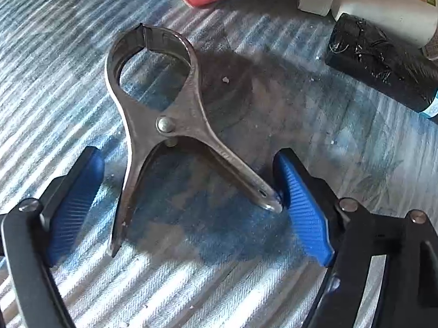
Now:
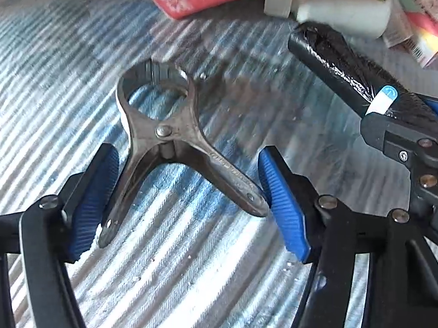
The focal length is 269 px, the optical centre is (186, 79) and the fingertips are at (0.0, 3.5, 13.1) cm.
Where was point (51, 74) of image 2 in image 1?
[39, 64]
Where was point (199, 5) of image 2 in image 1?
out of view
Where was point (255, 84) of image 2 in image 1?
[289, 96]
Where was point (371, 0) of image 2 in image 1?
[420, 3]
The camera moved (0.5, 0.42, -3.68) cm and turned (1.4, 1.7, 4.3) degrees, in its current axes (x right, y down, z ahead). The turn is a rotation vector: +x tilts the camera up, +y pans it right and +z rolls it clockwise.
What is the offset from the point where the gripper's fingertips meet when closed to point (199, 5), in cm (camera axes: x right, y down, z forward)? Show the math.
In image 1: out of view, so can't triangulate
Estimated depth ≈ 18.4 cm
Right of the camera ≈ 1.0 cm
Down from the camera ≈ -5.2 cm
Offset = (right, down, depth) − fingertips = (1.0, -5.2, 18.4) − (0.0, 3.5, 13.1) = (1.0, -8.7, 5.3) cm
Would the fingertips close on that exact spot? no
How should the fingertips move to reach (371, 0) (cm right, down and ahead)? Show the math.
In image 1: (420, 3)
Lens distortion: too large to triangulate
Estimated depth ≈ 15.8 cm
Right of the camera ≈ 13.7 cm
Down from the camera ≈ -5.8 cm
Offset = (right, down, depth) − fingertips = (13.7, -5.8, 15.8) − (0.0, 3.5, 13.1) = (13.7, -9.3, 2.7) cm
Would the fingertips close on that exact spot? no
